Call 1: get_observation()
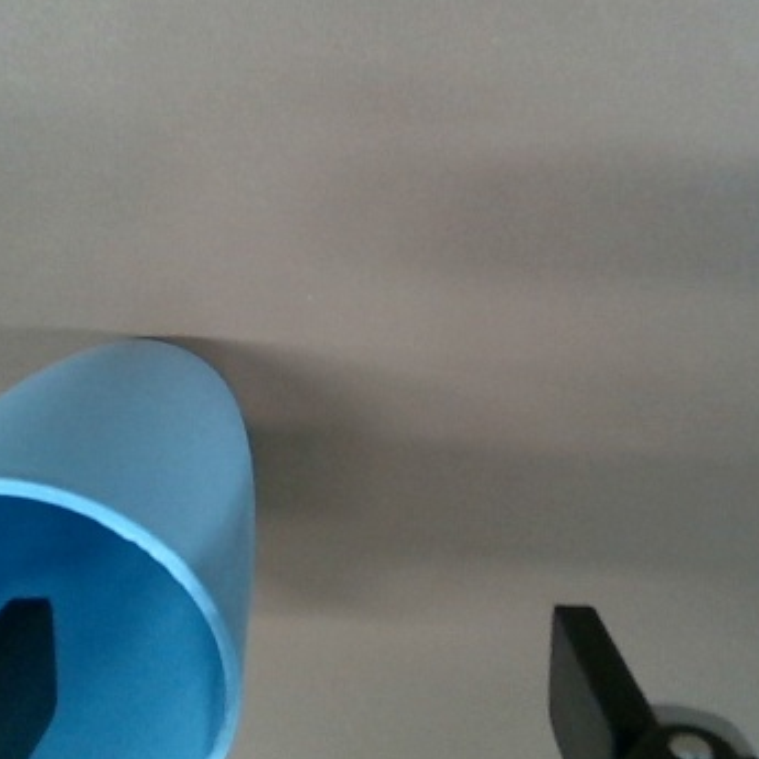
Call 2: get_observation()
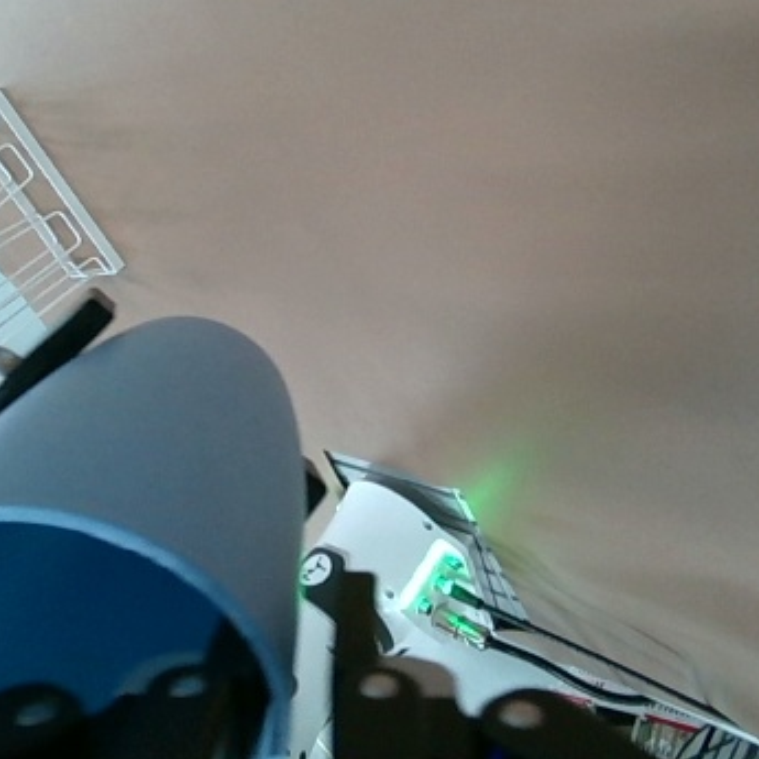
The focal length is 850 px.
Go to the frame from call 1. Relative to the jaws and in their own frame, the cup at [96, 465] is 3.6 centimetres left, 3.5 centimetres up and 1.2 centimetres back.
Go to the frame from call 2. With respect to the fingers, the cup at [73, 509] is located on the left.
